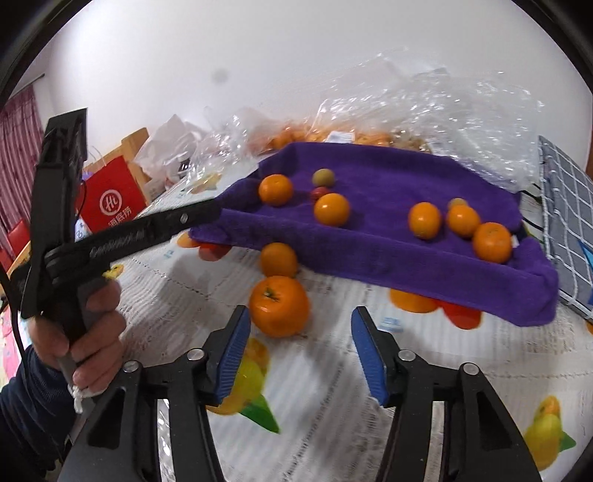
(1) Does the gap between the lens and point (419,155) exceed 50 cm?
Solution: nope
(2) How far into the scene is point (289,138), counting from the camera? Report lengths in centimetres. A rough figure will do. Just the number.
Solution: 43
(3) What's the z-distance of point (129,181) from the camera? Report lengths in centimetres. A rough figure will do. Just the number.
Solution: 59
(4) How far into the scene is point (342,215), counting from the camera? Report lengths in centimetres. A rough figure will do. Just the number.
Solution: 21
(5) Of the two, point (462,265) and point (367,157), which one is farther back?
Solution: point (367,157)
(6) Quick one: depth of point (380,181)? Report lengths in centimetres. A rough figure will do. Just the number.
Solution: 28
